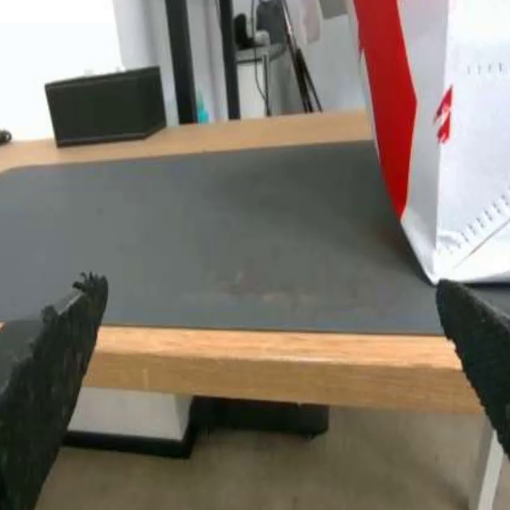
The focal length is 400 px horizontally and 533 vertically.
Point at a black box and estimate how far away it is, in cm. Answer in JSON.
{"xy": [108, 107], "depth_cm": 77.5}
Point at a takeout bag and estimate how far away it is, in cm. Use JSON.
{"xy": [499, 97], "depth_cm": 22.0}
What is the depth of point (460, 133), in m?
0.231
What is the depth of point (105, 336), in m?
0.278
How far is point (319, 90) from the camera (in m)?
2.899
